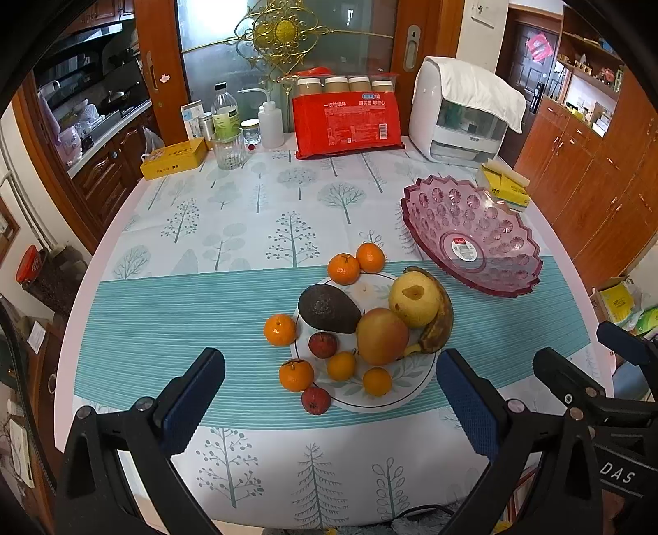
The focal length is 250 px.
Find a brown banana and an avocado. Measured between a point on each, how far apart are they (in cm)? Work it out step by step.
Brown banana: at (437, 331), depth: about 30.0 cm
Avocado: at (325, 307), depth: about 29.5 cm
Difference across the image: about 14.8 cm
Depth difference = 30.0 - 29.5 = 0.5 cm
Distance = sqrt(difference across the image^2 + depth difference^2) = sqrt(14.8^2 + 0.5^2) = 14.8 cm
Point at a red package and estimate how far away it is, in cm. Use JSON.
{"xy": [332, 123], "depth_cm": 50.7}
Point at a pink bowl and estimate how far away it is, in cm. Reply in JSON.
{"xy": [476, 240], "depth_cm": 42.9}
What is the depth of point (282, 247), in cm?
40.5
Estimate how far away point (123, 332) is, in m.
0.302
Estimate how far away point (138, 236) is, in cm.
41.9
